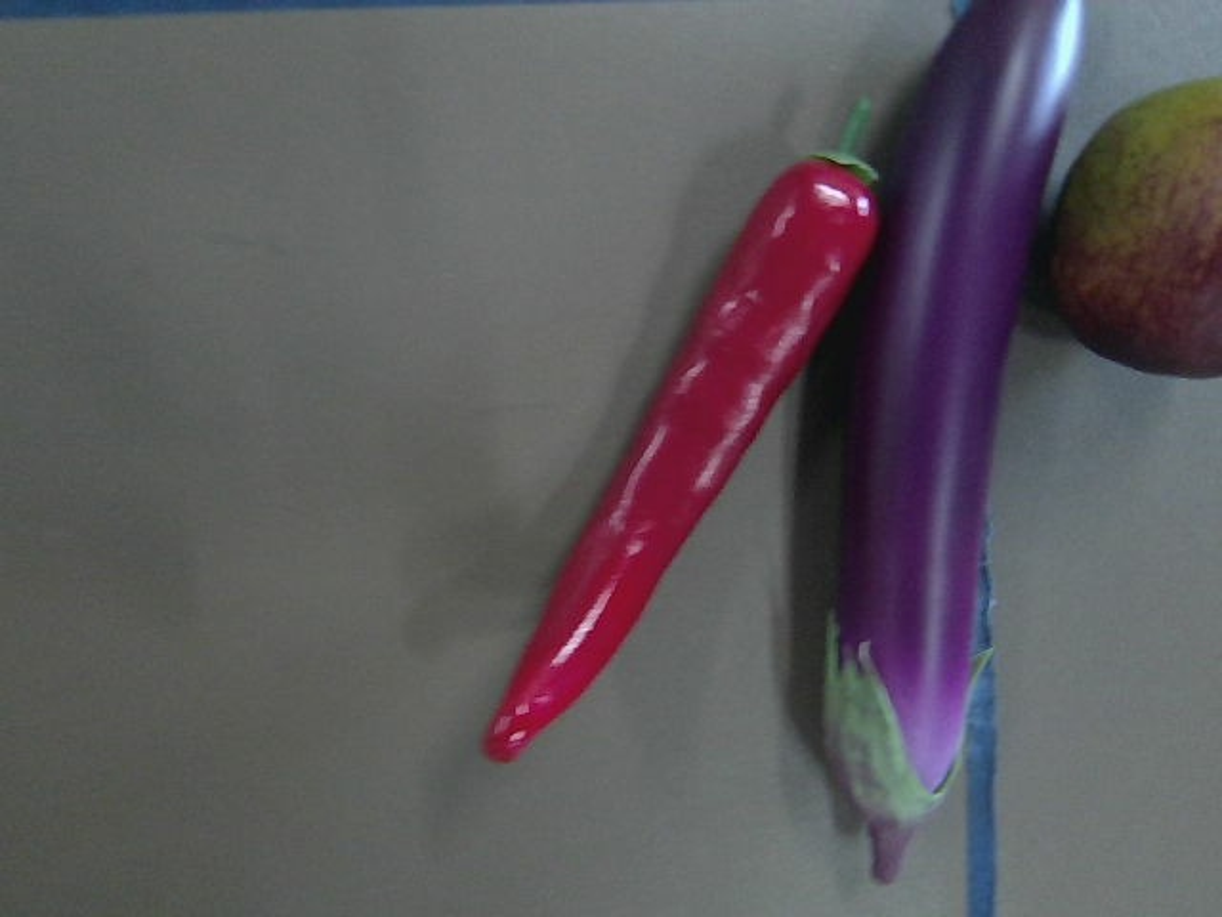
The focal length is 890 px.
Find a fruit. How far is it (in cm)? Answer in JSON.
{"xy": [1138, 211], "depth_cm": 21.5}
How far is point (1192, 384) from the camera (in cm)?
28.1
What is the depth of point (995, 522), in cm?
27.5
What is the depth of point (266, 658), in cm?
24.3
